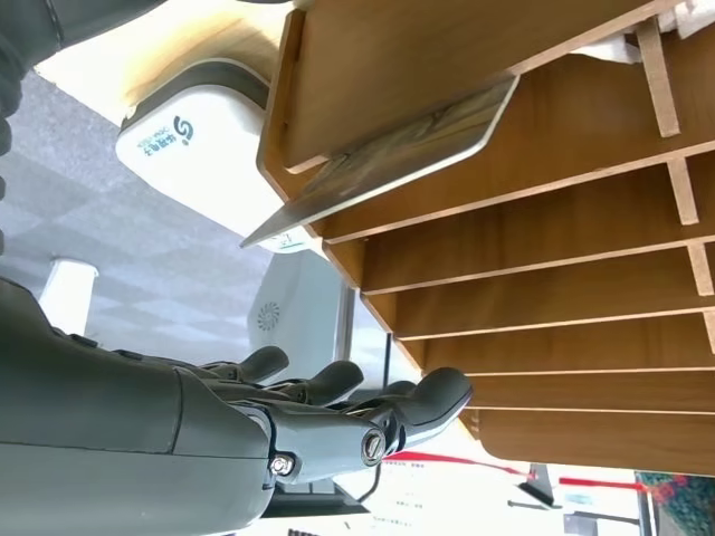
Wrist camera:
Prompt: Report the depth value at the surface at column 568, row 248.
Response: roughly 14.1 cm

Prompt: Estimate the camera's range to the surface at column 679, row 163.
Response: roughly 11.1 cm

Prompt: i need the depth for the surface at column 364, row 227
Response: roughly 15.6 cm

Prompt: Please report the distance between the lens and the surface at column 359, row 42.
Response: roughly 14.7 cm

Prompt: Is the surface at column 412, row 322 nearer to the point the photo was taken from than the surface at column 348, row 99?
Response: no

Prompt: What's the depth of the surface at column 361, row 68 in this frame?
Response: roughly 14.1 cm

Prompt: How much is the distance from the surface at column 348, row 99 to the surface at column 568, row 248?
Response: roughly 7.6 cm

